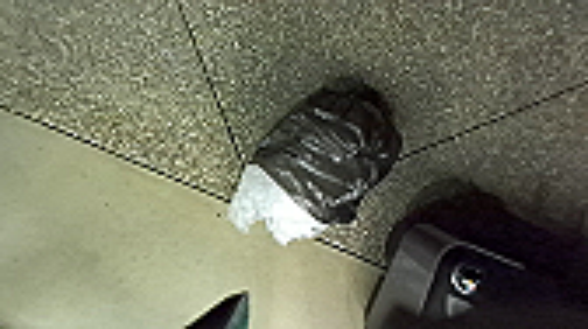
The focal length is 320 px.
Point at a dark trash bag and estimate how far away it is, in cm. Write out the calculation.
Location: (327, 152)
Opposite edges: (295, 109), (375, 183)
Size in pixels = √((375 - 295)² + (183 - 109)²) = 109 px
Real size ≈ 23.5 cm
Depth = focal length · real size / size in pixels = 320 · 23.5 / 109 = 69.0 cm
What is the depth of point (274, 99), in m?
0.856
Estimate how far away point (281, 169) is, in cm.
63.8
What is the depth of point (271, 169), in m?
0.644
